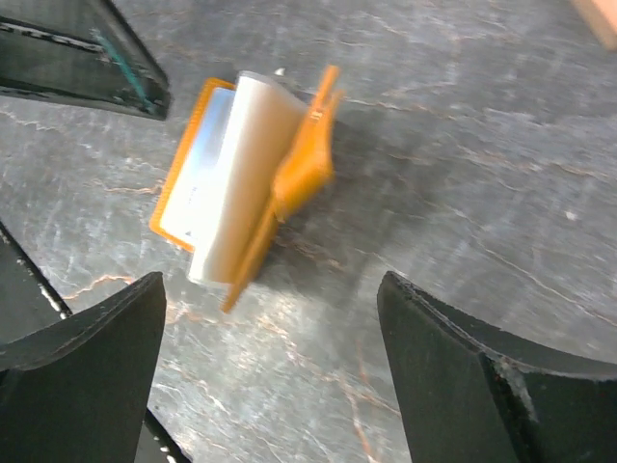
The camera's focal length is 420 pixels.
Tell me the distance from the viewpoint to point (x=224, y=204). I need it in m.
About 0.179 metres
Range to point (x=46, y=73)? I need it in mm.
About 156 millimetres
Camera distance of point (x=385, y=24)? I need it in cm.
About 23.1 centimetres
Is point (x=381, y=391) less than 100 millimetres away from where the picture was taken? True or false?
False
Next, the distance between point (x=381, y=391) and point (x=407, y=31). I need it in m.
About 0.187 metres
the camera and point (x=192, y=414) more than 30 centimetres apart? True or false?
False
